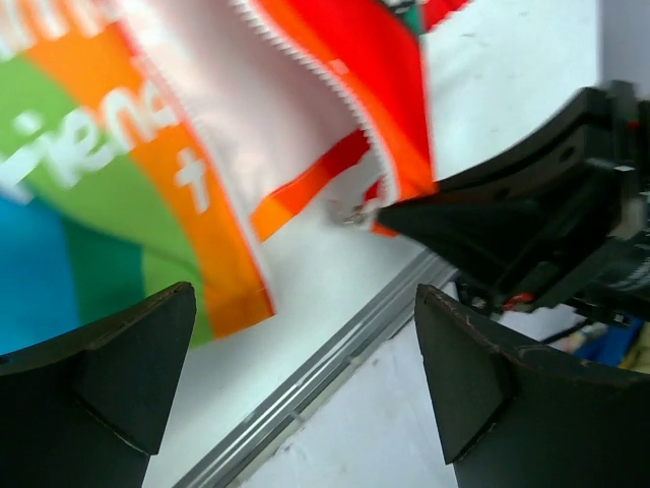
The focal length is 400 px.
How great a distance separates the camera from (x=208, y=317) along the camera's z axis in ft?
0.776

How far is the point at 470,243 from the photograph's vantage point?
217mm

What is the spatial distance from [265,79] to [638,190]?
18.4cm

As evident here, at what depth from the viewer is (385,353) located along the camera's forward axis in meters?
0.353

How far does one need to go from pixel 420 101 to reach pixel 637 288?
0.132 metres

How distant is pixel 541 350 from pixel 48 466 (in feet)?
0.330

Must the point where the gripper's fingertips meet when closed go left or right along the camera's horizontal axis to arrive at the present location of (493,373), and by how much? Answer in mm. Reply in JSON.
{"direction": "right", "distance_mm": 41}

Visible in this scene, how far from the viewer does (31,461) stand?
0.069 metres

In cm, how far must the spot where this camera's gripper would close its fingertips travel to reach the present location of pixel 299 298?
13.7

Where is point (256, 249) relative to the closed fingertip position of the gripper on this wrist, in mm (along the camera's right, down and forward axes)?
(-32, -16, 95)

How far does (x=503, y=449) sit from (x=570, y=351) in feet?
2.145

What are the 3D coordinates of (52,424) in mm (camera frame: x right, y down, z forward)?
(-48, 32, 71)

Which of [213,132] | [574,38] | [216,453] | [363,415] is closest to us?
[213,132]

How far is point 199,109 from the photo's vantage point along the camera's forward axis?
0.672 ft

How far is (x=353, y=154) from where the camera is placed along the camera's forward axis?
0.271 m

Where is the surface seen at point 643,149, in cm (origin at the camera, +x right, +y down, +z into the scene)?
(12.5, -3.7, 15.1)

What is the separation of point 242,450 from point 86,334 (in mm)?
232

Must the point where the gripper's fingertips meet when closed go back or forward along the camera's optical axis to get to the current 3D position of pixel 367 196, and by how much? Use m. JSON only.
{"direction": "forward", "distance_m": 0.089}

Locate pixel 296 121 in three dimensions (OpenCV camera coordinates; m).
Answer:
(-0.013, -0.077, 0.244)

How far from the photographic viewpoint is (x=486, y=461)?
0.085 meters

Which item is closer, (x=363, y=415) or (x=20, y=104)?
(x=20, y=104)

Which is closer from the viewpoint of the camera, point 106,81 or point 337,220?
point 106,81

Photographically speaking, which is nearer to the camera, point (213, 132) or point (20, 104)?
point (20, 104)

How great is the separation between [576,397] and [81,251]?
192 millimetres

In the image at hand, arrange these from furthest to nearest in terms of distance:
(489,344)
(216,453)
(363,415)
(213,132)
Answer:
1. (363,415)
2. (216,453)
3. (213,132)
4. (489,344)

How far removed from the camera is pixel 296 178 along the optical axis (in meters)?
0.257

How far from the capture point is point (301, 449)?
1.048 ft
